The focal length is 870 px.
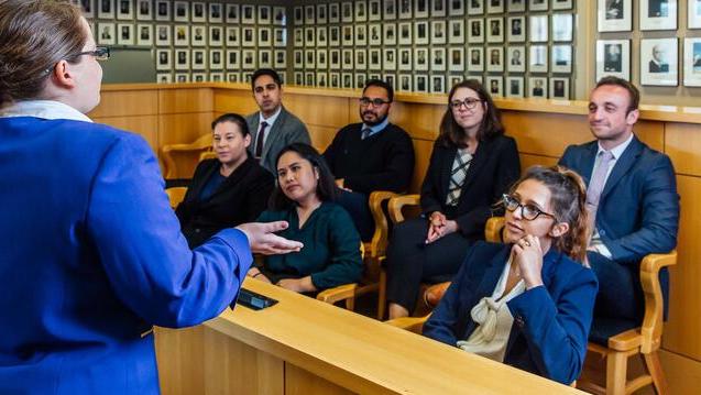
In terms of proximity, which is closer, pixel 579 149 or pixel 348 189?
pixel 579 149

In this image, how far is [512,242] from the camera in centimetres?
295

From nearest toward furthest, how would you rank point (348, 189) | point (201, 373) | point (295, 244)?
point (295, 244) < point (201, 373) < point (348, 189)

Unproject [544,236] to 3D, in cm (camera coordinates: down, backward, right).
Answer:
(13, -294, 66)

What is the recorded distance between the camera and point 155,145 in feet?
25.8

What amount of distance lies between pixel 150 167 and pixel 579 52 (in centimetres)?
630

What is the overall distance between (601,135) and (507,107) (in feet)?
3.01

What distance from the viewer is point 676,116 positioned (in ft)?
13.1

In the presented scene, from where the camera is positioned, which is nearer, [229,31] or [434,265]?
[434,265]

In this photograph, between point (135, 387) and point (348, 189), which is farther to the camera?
point (348, 189)

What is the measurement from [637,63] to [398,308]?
11.1 feet

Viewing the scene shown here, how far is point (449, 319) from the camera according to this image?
301cm

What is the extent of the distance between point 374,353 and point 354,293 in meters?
2.06

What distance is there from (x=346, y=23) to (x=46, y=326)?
9.72m

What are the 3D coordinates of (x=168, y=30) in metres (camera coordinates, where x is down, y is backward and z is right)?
(-2.06, -10.73, -2.24)

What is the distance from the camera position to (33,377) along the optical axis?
153cm

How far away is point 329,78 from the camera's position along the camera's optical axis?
36.9 feet

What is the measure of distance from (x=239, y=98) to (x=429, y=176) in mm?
3249

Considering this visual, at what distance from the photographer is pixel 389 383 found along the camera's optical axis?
1978 millimetres

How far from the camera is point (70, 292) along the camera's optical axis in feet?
4.97

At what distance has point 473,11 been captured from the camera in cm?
902

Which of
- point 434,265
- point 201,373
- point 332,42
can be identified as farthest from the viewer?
point 332,42

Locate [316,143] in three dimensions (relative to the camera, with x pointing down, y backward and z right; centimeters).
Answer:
(-41, -660, -26)
